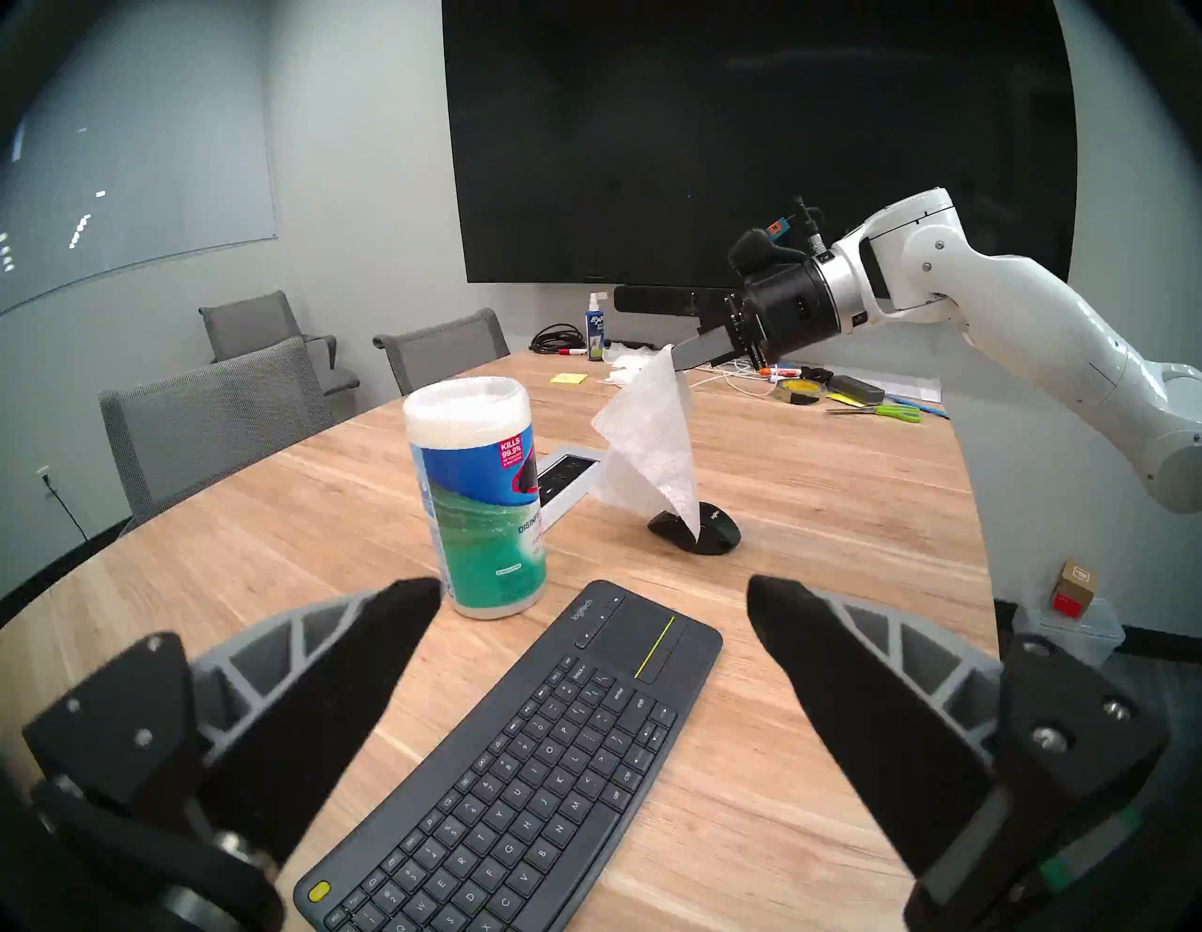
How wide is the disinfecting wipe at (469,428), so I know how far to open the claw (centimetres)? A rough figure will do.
about 10 cm

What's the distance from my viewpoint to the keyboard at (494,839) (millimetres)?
about 246 mm

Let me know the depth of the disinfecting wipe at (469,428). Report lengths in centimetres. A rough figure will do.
about 35 cm

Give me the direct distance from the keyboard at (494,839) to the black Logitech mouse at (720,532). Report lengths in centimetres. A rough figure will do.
about 36 cm

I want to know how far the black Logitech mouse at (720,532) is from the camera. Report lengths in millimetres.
about 506 mm

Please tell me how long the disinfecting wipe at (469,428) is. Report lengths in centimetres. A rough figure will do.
about 22 cm

